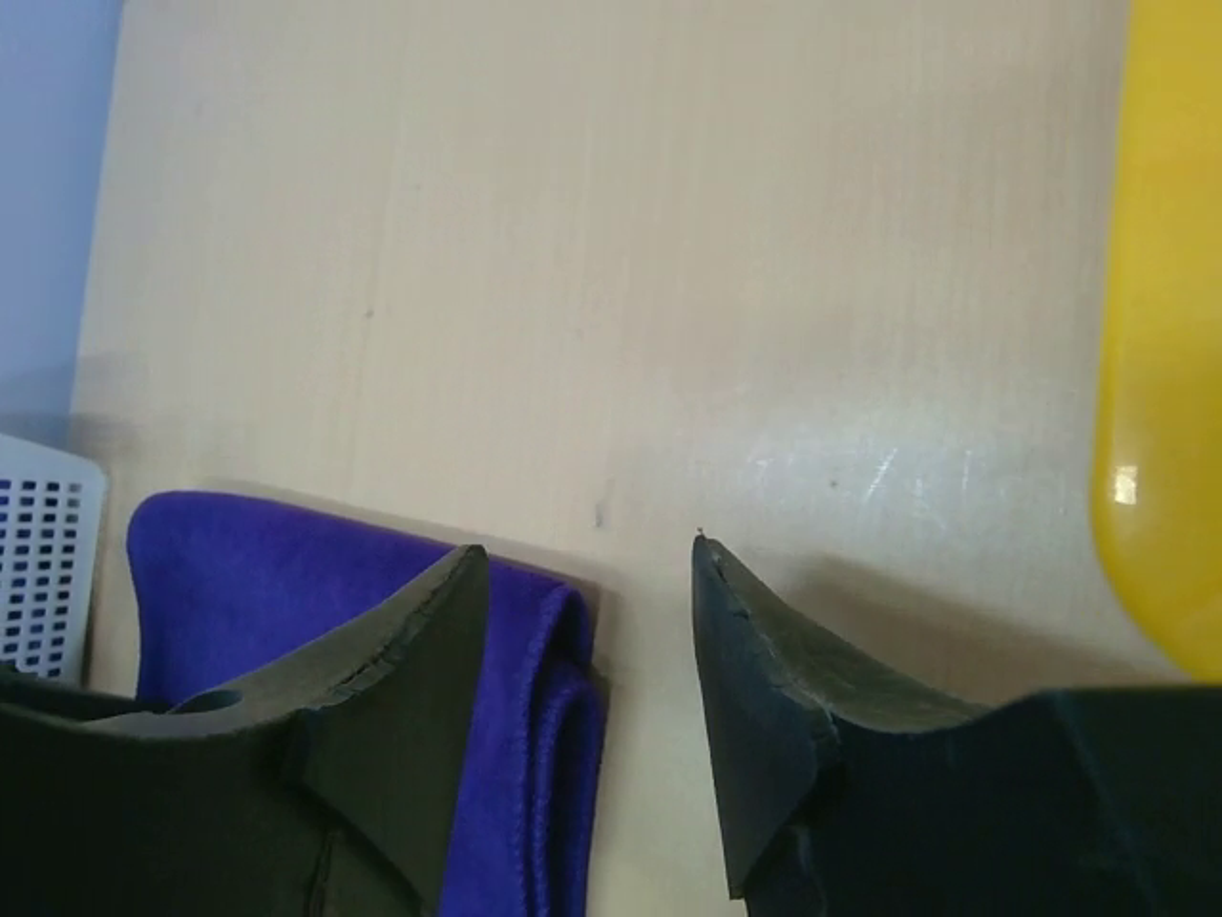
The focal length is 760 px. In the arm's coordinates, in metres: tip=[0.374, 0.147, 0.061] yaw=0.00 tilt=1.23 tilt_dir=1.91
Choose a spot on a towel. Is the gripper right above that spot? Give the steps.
Towel: at (556, 767)
Spot straight below the gripper: (704, 571)
Offset right in the picture ~ -0.039 m
Offset up in the picture ~ -0.045 m
Picture right, in the arm's axes = (cos(yaw), sin(yaw)) = (cos(0.00), sin(0.00)) = (1.000, 0.000)
Picture up, in the arm's axes = (-sin(yaw), cos(yaw)) = (0.000, 1.000)
Move = offset right * picture right + offset up * picture up = -0.039 * (1.000, 0.000) + (-0.045) * (0.000, 1.000) = (-0.039, -0.045) m
Goal = tip + move = (0.374, 0.147) + (-0.039, -0.045) = (0.335, 0.102) m
Length of the move = sqrt((-0.039)**2 + (-0.045)**2) = 0.060 m
Lined up (within 0.02 m)? 0.060 >= 0.02, so no
